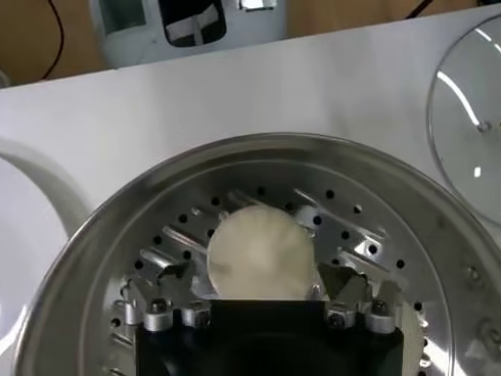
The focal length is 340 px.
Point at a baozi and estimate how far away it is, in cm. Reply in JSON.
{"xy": [261, 253], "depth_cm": 24.2}
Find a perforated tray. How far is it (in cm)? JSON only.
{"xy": [361, 230], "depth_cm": 26.0}
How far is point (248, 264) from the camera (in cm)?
24.2
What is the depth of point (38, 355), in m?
0.193
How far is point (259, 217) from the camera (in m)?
0.230
